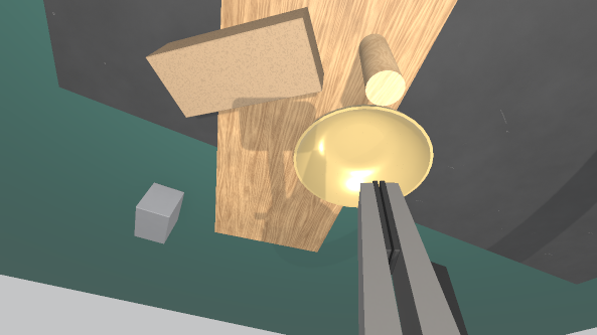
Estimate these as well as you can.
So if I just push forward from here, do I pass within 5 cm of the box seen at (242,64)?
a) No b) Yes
a
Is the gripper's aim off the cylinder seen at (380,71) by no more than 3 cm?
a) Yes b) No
a
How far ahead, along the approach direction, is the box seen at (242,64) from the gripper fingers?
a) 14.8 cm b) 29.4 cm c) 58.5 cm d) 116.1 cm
a
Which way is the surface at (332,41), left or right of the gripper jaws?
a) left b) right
a
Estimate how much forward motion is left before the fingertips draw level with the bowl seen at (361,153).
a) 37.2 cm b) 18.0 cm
b
